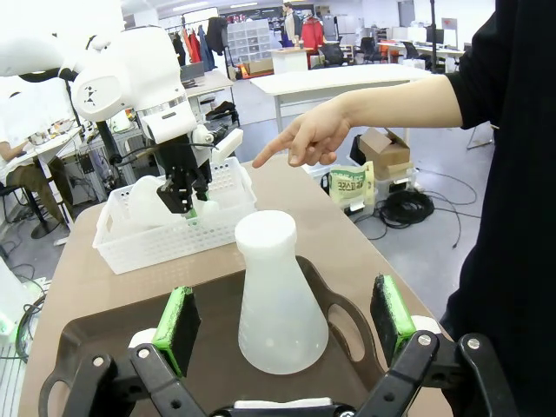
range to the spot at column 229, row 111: 375 cm
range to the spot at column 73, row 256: 56 cm
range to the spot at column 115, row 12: 290 cm
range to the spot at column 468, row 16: 411 cm
